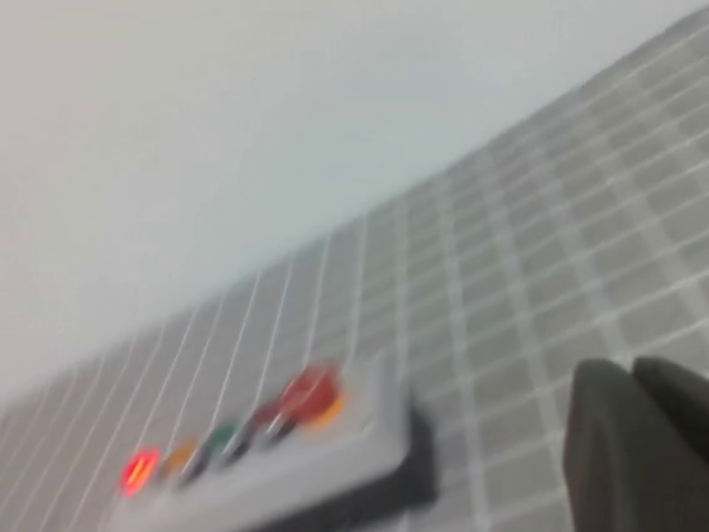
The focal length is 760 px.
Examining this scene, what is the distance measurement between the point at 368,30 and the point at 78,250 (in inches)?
14.41

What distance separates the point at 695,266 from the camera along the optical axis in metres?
0.440

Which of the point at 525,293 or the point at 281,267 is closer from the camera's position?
the point at 525,293

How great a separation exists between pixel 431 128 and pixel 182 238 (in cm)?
27.2

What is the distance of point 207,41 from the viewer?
2.209ft

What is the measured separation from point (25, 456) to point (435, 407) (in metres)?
0.517

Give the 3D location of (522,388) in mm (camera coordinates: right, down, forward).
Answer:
(97, 71, 445)

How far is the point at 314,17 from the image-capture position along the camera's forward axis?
26.16 inches

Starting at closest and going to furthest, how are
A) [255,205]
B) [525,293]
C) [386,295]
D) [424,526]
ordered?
[424,526]
[525,293]
[386,295]
[255,205]

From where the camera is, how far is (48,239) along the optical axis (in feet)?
2.531

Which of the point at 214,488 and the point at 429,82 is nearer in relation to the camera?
the point at 214,488

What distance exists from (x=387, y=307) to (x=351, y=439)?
8.61 inches

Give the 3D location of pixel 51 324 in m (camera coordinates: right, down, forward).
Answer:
(-0.329, 0.063, 0.823)

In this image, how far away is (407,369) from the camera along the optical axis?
1.728ft

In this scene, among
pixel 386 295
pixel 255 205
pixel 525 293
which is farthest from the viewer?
pixel 255 205

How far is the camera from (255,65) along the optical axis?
684mm

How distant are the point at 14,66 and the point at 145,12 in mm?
133

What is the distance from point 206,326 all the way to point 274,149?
0.200 meters

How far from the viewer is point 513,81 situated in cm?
70.0

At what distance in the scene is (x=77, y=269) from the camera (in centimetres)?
78.9

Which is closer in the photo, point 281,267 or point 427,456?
point 427,456

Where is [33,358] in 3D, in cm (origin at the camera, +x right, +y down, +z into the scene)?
(-35.8, 10.3, 84.6)

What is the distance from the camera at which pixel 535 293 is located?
0.508 metres
